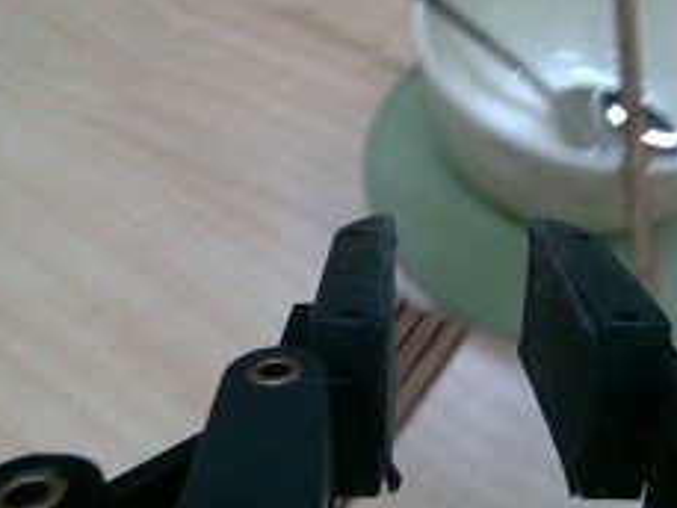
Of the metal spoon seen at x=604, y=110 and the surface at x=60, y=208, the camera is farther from the surface at x=60, y=208.
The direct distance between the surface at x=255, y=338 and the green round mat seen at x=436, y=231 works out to 7.4 cm.
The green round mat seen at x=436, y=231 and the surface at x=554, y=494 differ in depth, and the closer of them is the surface at x=554, y=494.
